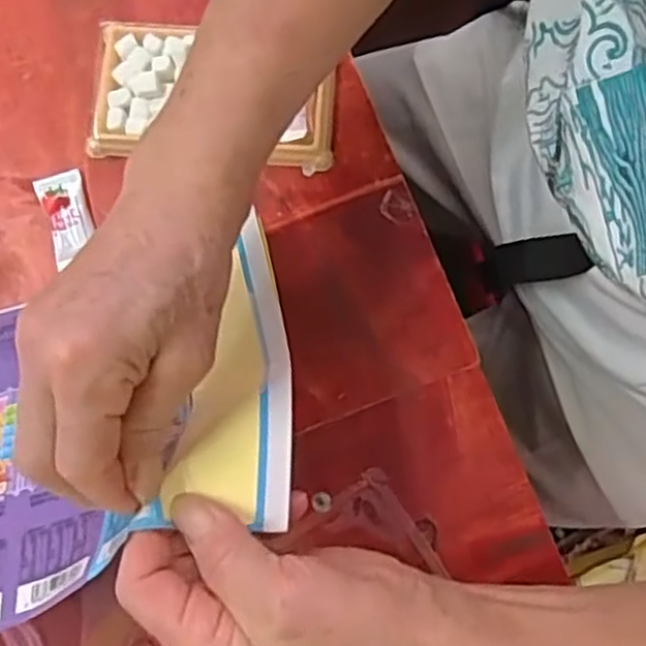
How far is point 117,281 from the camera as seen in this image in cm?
25.4

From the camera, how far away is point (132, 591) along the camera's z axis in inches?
10.58

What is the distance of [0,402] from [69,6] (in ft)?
0.788

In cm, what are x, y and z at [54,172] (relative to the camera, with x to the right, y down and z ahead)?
(-15.4, -8.8, 42.8)

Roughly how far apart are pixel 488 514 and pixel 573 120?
0.203 metres

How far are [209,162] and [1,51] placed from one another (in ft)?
0.818

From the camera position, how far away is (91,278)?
0.841ft

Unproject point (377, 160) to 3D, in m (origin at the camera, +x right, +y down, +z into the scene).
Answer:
(0.031, -0.094, 0.426)

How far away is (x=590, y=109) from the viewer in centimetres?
32.5

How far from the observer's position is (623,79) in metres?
0.314

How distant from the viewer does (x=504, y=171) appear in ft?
1.575

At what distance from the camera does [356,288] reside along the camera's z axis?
0.416 meters

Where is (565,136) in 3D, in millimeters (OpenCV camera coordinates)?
(110, -85, 337)

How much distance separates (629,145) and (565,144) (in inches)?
1.20

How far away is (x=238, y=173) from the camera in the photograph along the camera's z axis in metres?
0.279

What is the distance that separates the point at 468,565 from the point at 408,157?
0.309 m

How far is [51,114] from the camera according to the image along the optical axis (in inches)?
17.15
